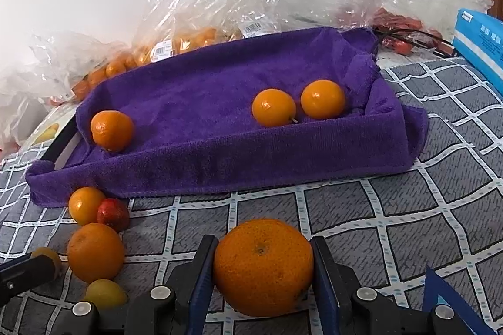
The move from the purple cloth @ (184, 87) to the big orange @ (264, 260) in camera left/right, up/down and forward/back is 10 cm to the right, 14 cm down and 21 cm back.
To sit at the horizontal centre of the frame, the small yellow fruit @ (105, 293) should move right.
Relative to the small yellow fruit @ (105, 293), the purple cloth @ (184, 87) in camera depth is farther.
